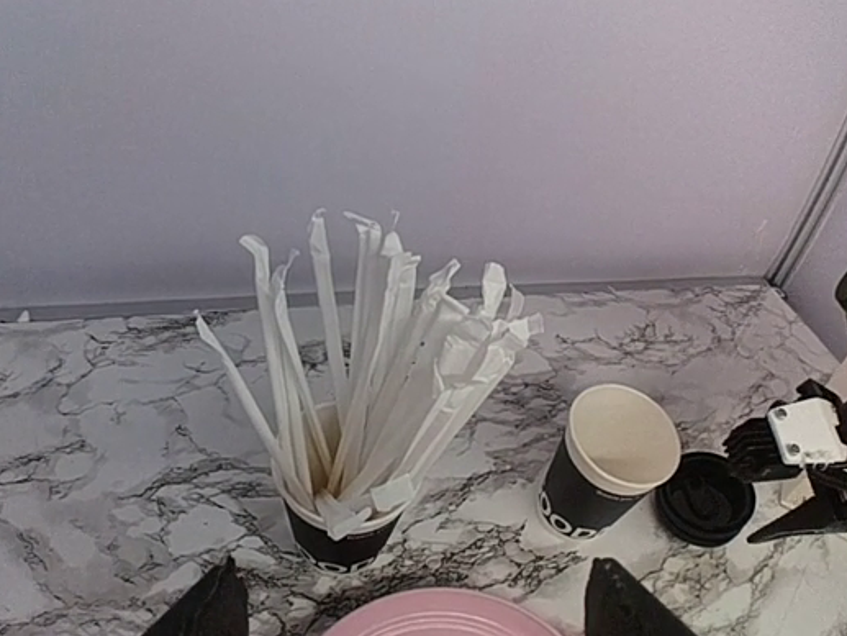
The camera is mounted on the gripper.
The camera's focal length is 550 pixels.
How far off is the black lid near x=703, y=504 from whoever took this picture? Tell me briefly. The black lid near x=703, y=504 sits about 16.4 inches away.
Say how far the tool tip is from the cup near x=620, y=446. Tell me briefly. Approximately 12.2 inches.
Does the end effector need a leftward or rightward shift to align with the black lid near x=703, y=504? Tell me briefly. Confirmed: right.
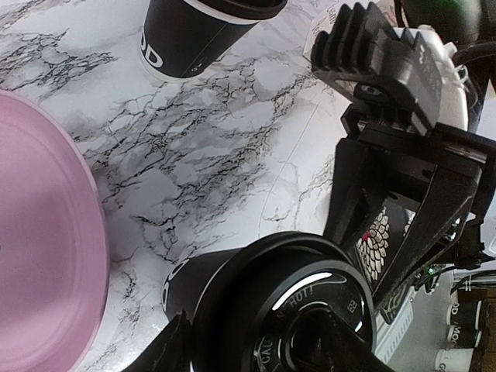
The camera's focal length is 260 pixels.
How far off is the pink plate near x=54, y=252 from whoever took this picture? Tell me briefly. The pink plate near x=54, y=252 sits about 5.2 inches away.
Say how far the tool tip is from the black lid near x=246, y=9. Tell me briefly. Approximately 6.1 inches.
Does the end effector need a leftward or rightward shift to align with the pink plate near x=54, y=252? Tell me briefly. Confirmed: left.
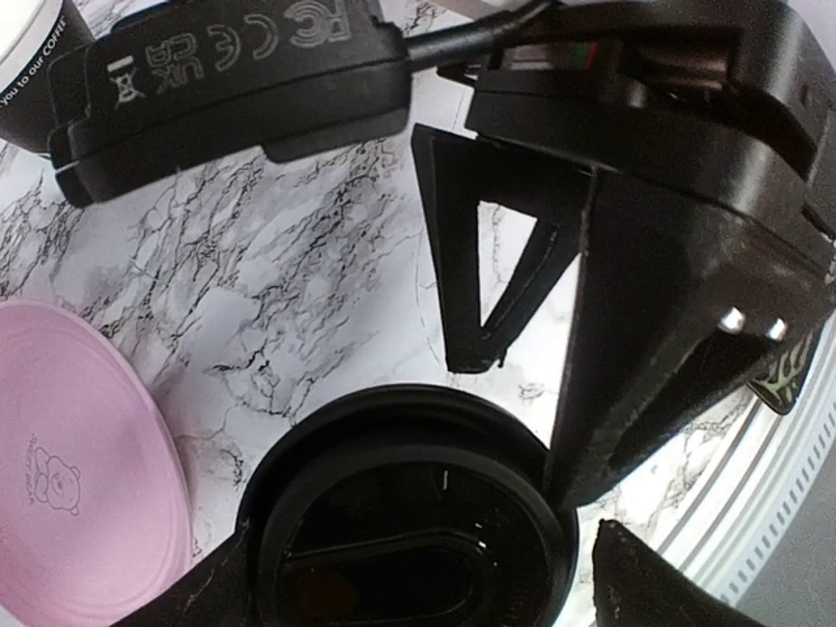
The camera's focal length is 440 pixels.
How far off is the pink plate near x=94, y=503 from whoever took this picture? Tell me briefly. The pink plate near x=94, y=503 sits about 7.0 inches away.
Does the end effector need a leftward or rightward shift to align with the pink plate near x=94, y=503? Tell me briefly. Confirmed: left.
